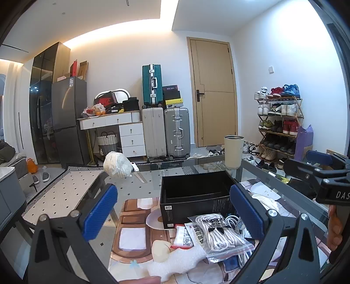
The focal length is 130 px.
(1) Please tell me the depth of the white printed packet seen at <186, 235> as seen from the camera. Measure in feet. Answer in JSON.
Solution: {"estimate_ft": 0.7}
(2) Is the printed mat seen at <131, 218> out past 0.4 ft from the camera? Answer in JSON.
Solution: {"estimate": true}
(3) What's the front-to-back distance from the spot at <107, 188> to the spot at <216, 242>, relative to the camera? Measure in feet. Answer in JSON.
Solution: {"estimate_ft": 0.2}
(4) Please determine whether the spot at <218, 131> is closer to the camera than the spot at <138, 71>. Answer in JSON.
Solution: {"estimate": false}
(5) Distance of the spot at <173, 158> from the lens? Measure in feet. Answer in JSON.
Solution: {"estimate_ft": 6.3}
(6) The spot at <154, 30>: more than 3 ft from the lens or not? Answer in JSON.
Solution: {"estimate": true}
